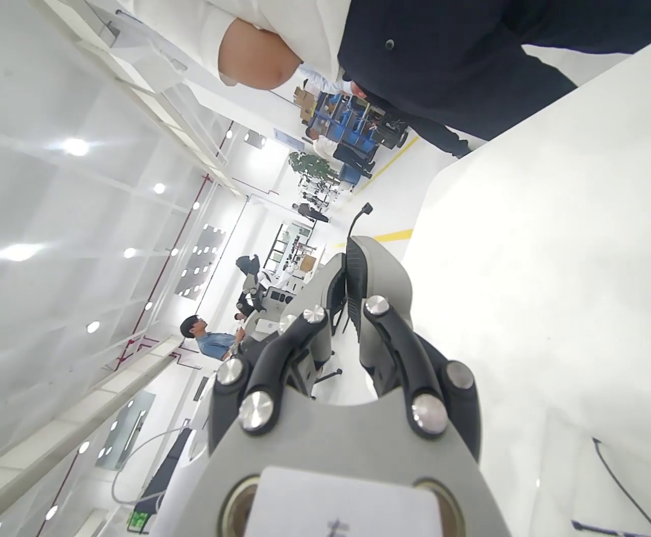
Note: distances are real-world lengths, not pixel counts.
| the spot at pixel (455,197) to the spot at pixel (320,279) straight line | 49.0 cm |
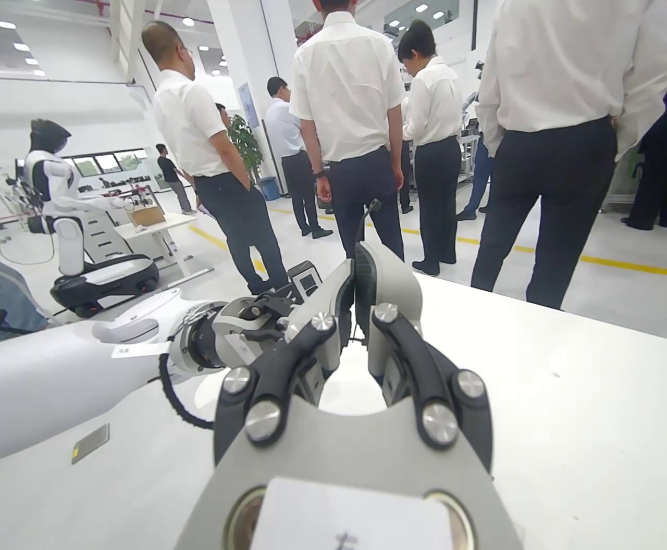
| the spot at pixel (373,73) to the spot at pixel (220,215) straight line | 115.1 cm |
